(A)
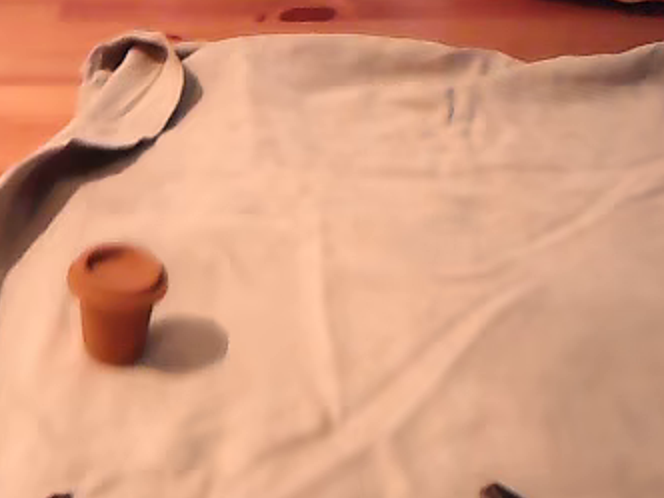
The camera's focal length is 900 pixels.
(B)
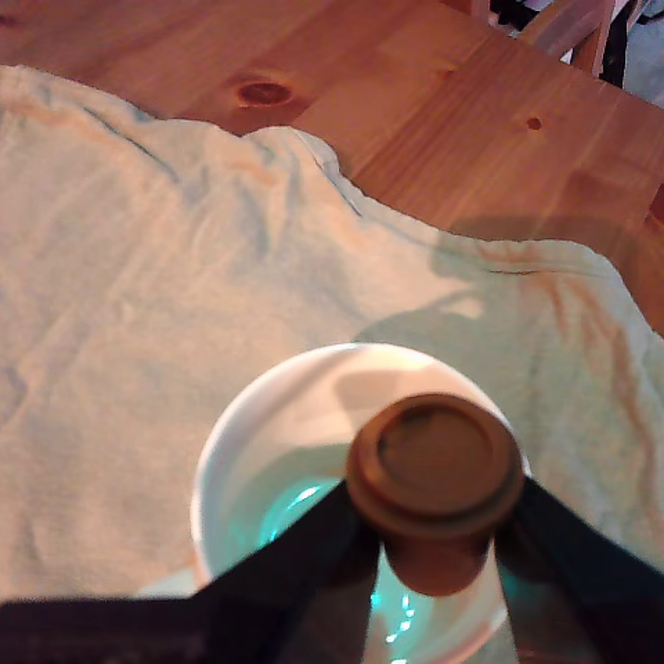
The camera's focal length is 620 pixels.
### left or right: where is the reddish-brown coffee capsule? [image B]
right

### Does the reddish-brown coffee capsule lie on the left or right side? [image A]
left

